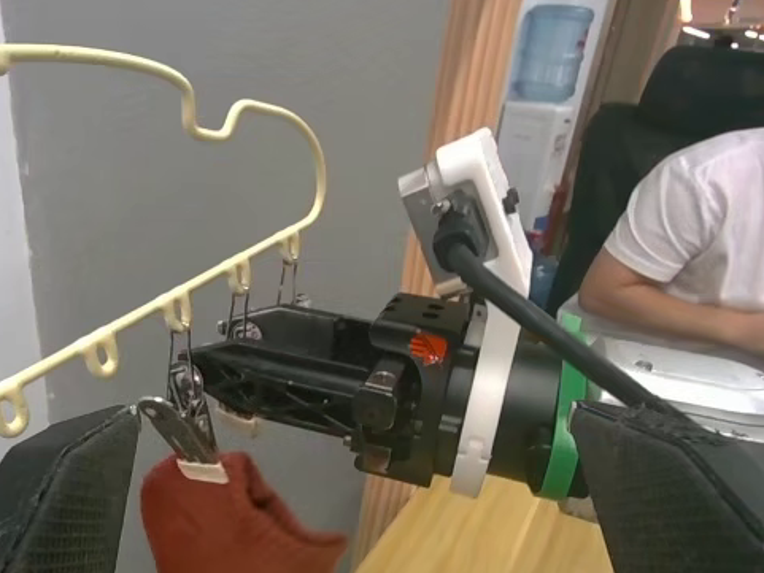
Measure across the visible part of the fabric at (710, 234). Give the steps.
True span ~ 24.4 cm
Edges: (710, 140), (710, 303)
Span in the image = 303 - 140 = 163 px
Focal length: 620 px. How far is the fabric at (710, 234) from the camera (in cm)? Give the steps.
Depth = focal length * true span / span in the image = 620 * 24.4 / 163 = 92.8 cm
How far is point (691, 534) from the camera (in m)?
0.072
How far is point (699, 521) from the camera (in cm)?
7.0
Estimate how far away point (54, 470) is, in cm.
7.4
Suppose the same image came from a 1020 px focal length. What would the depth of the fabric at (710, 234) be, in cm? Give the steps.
Depth = focal length * true span / span in the image = 1020 * 24.4 / 163 = 152.7 cm
